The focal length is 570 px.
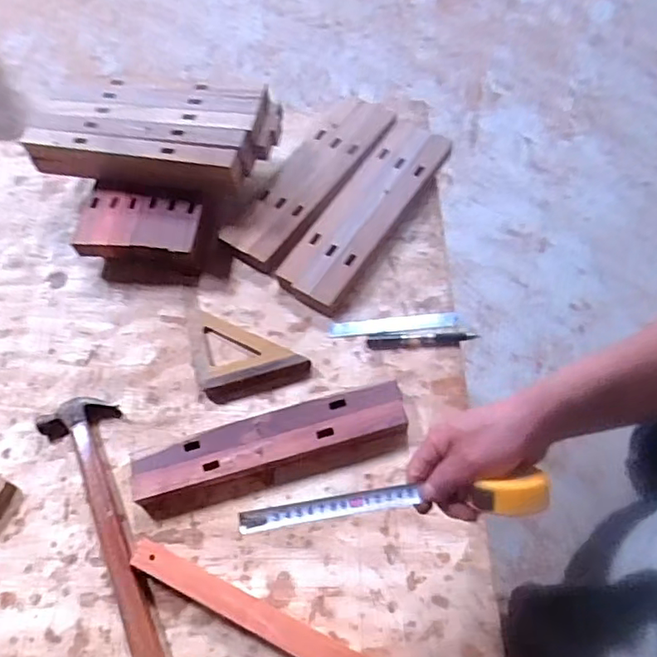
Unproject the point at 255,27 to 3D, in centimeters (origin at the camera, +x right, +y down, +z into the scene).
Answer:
(-27.0, -108.6, 211.6)

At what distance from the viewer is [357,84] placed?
1994 millimetres

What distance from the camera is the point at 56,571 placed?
617 millimetres

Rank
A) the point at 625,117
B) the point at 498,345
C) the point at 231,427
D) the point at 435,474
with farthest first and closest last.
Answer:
1. the point at 625,117
2. the point at 498,345
3. the point at 231,427
4. the point at 435,474

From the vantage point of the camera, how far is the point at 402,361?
0.722 m

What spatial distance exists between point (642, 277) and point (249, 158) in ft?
3.924

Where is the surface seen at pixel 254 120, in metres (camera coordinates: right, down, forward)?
(-0.101, -0.279, 0.780)

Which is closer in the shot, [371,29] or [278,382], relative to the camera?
[278,382]

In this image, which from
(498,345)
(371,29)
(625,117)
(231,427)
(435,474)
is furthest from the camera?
(371,29)

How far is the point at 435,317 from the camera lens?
2.450 ft

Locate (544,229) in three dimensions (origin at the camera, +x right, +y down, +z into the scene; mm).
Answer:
(606, -277, 1679)

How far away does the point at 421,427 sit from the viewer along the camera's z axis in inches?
26.63

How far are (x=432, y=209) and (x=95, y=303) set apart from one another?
19.41 inches

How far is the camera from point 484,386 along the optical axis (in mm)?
1451

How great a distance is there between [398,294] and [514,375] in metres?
0.794

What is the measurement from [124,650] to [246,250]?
0.507m

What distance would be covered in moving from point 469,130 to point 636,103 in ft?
1.624

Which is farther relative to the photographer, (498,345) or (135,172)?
(498,345)

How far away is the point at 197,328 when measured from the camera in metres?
0.762

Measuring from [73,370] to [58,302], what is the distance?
4.70 inches

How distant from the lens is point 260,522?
45.9 centimetres

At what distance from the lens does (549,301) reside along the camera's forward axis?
1554 millimetres
